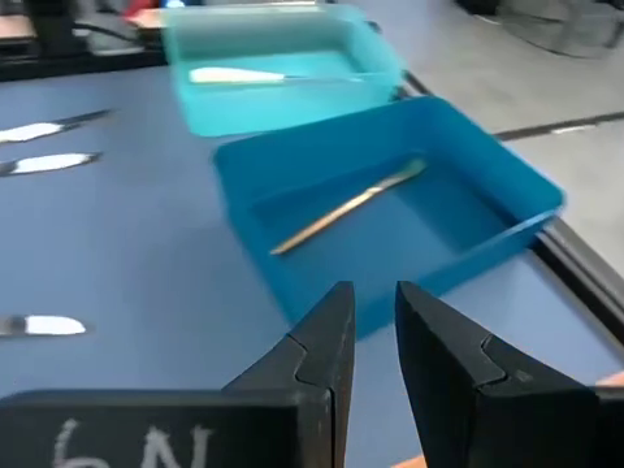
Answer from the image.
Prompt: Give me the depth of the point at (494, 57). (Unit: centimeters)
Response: Around 265.3 cm.

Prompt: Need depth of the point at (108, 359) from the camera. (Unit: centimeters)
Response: It's roughly 29.5 cm from the lens.

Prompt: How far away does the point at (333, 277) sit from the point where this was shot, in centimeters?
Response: 35.3 cm.

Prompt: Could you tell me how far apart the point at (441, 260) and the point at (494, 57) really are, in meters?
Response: Estimated: 2.780 m.

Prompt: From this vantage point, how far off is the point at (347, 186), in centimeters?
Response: The point at (347, 186) sits about 42.9 cm away.

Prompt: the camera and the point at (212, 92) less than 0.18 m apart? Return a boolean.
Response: False

